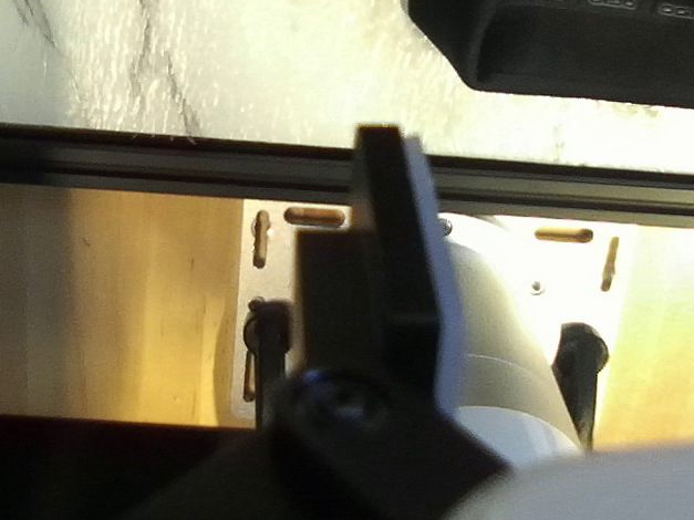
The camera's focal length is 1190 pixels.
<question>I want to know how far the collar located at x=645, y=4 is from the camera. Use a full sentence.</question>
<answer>Measured from the camera, the collar located at x=645, y=4 is 51.5 cm away.</answer>
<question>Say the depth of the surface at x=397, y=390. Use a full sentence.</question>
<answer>From the lens, the surface at x=397, y=390 is about 10.5 cm away.</answer>
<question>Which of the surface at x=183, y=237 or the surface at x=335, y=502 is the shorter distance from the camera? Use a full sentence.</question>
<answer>Of the two, the surface at x=183, y=237 and the surface at x=335, y=502, the one nearest the camera is the surface at x=335, y=502.</answer>
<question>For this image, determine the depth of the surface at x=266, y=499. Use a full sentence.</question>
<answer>Along the camera's viewing axis, the surface at x=266, y=499 is 10.0 cm out.</answer>
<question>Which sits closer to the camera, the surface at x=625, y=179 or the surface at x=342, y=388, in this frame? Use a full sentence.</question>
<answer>Out of the surface at x=625, y=179 and the surface at x=342, y=388, closest to the camera is the surface at x=342, y=388.</answer>
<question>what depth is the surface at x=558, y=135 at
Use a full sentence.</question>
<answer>The range from the camera to the surface at x=558, y=135 is 55.5 cm.</answer>
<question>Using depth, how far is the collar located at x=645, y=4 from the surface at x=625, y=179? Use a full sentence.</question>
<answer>The estimated distance from the surface at x=625, y=179 to the collar located at x=645, y=4 is 8.6 cm.</answer>
